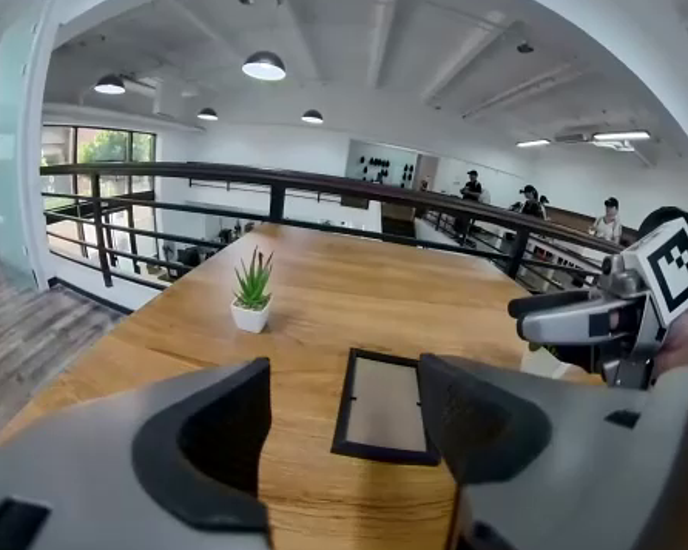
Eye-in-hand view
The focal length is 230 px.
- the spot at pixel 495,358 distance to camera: 0.373 metres
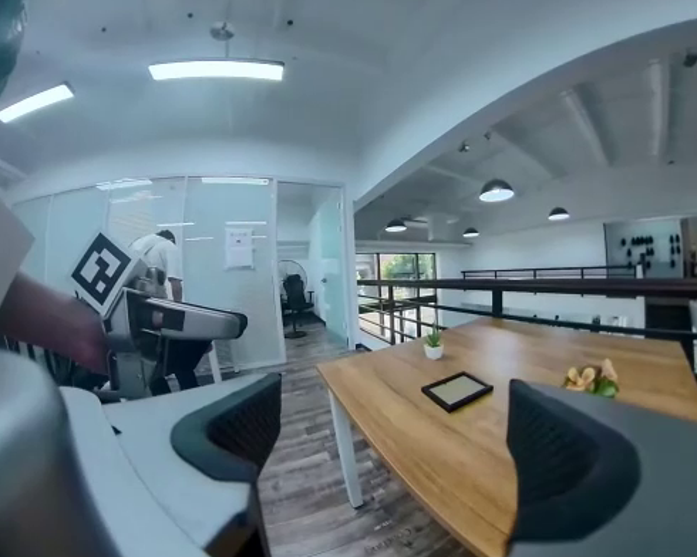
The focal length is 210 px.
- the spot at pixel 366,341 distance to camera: 2.990 metres
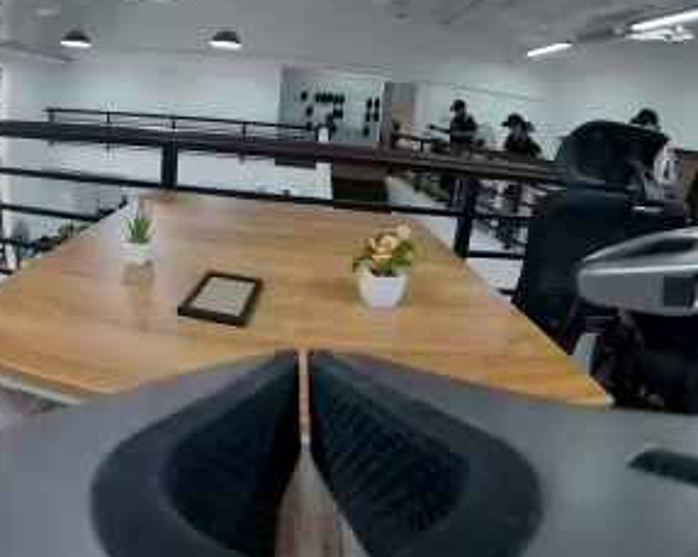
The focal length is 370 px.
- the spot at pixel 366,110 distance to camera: 5.814 metres
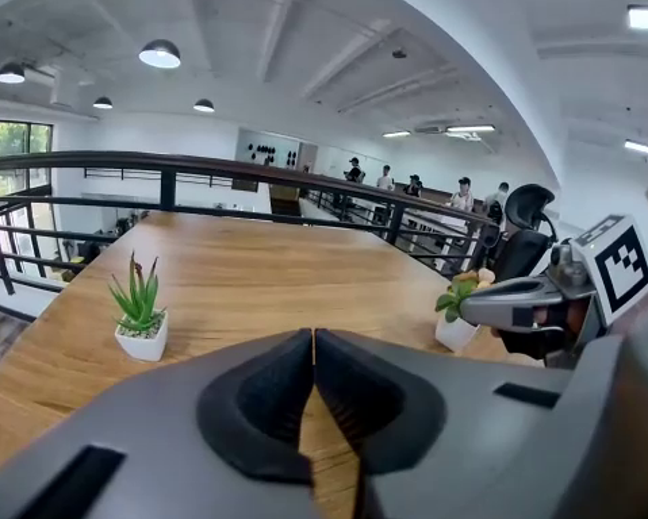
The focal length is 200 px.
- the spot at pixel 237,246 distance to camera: 0.532 metres
